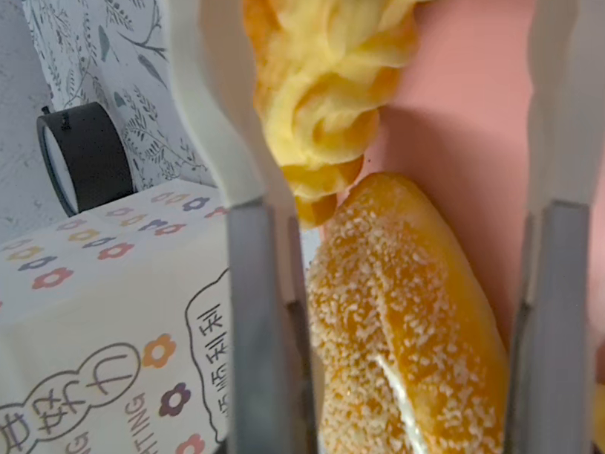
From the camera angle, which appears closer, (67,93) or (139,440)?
(139,440)

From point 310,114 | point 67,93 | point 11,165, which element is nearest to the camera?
point 310,114

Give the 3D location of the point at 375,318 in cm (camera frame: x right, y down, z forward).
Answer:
(2.1, 2.2, 13.8)

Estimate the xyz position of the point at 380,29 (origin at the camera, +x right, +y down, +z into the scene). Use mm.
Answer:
(18, -43, 111)

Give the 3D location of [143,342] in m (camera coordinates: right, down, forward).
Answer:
(-0.062, 0.042, 0.237)

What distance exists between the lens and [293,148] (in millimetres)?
134

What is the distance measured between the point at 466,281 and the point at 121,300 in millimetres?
149

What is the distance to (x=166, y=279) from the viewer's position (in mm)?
240

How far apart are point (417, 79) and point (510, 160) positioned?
0.121 ft

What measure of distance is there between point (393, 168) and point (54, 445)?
160 mm

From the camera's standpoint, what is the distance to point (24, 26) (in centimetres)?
61.4

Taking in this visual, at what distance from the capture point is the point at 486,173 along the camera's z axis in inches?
5.36

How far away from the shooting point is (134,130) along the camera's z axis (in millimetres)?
394

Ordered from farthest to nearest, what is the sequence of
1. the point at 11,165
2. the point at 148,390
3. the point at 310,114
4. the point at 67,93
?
the point at 11,165 > the point at 67,93 > the point at 148,390 > the point at 310,114

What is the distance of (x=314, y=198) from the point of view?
0.153 meters

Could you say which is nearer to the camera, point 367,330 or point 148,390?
point 367,330

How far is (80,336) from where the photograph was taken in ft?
0.732

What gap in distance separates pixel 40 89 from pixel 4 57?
46 mm

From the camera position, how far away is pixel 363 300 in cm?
14.0

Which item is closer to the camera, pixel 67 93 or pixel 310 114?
pixel 310 114

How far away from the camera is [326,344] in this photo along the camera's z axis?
14.6cm

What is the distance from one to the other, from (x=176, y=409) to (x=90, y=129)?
24.8 cm
